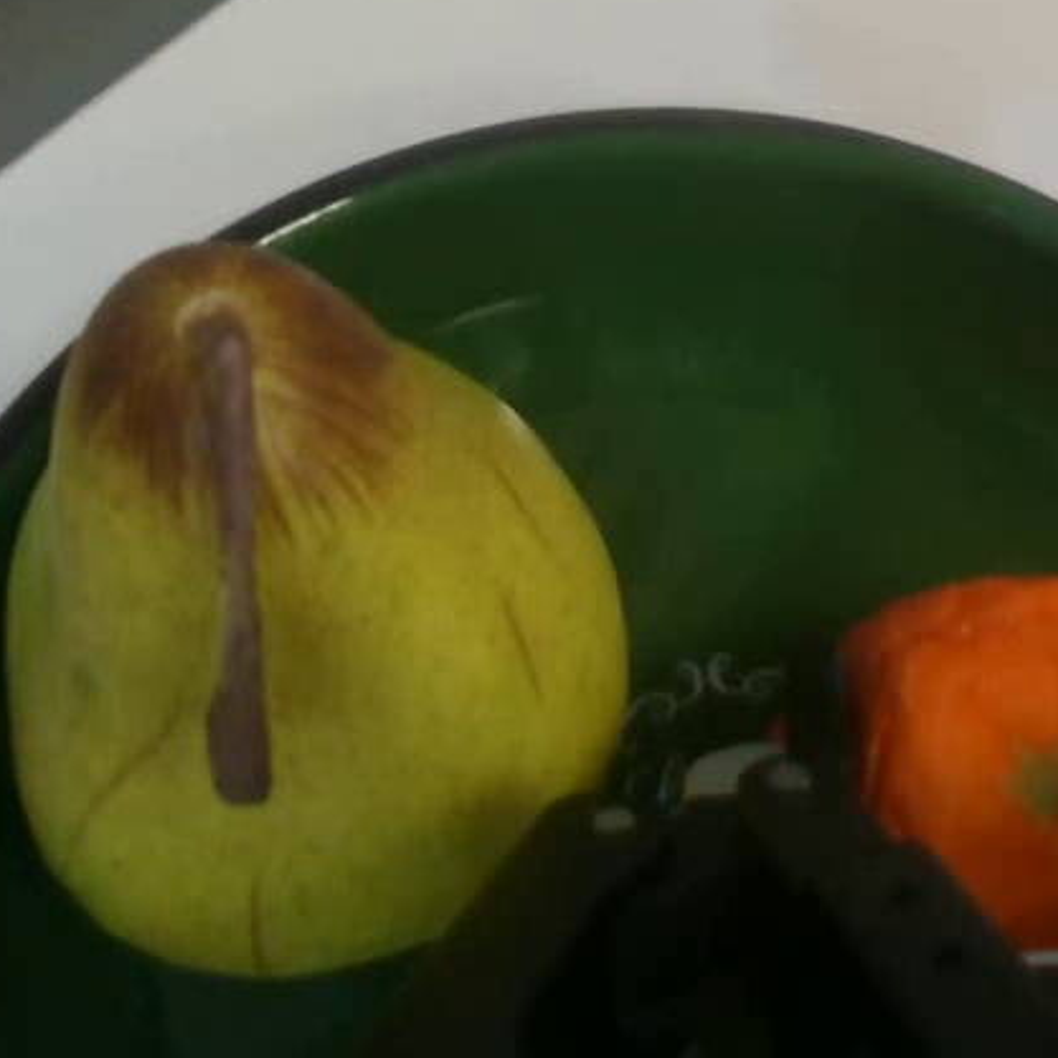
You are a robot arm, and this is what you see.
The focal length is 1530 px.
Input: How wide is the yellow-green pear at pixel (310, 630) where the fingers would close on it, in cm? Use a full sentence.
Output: The estimated width of the yellow-green pear at pixel (310, 630) is 7.4 centimetres.
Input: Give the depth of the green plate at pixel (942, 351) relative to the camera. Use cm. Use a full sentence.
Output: The green plate at pixel (942, 351) has a depth from the camera of 25.0 centimetres.
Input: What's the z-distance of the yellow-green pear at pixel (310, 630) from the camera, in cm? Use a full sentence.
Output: The yellow-green pear at pixel (310, 630) appears at a camera distance of 15.0 centimetres.
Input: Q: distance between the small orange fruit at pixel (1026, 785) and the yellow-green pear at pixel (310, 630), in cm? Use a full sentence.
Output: A string stretched from the small orange fruit at pixel (1026, 785) to the yellow-green pear at pixel (310, 630) would measure 7.5 centimetres.
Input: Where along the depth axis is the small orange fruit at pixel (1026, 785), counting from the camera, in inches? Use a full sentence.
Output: Relative to the camera, the small orange fruit at pixel (1026, 785) sits at a depth of 6.3 inches.
